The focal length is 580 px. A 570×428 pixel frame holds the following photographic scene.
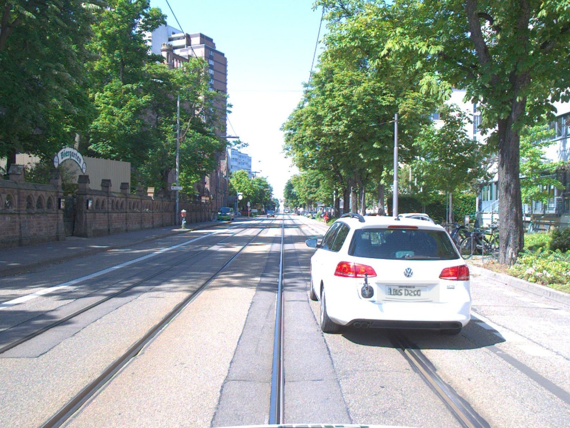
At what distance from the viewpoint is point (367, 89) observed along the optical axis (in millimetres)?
34437

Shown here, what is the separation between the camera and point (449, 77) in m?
16.4

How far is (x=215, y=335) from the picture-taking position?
281 inches

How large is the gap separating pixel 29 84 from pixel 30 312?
1821 cm

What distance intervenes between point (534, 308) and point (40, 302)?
826 centimetres

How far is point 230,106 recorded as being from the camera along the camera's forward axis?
58983 millimetres

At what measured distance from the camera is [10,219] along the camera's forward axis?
2037 centimetres

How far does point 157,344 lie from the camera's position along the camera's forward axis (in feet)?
21.7

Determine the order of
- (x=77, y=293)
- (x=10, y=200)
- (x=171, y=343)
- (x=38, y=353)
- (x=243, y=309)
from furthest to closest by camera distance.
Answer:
(x=10, y=200) → (x=77, y=293) → (x=243, y=309) → (x=171, y=343) → (x=38, y=353)

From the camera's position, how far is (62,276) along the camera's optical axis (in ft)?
46.9

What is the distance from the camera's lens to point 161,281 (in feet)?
40.6

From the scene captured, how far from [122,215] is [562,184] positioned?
26.5 m

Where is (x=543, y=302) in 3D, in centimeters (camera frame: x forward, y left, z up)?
(1036, -467, -152)

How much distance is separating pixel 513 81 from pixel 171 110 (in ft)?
159

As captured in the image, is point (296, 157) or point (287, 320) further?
point (296, 157)

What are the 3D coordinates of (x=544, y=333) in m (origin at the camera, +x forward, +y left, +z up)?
(7.46, -3.38, -1.48)

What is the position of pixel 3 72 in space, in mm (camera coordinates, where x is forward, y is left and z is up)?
(22500, 10953, 5225)

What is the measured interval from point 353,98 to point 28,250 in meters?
20.1

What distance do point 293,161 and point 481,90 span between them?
44.7m

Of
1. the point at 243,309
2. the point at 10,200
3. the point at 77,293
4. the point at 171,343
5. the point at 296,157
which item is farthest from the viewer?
the point at 296,157

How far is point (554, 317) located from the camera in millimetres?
8695

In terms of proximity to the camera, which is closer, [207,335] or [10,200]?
[207,335]

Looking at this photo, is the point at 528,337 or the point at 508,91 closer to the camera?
the point at 528,337
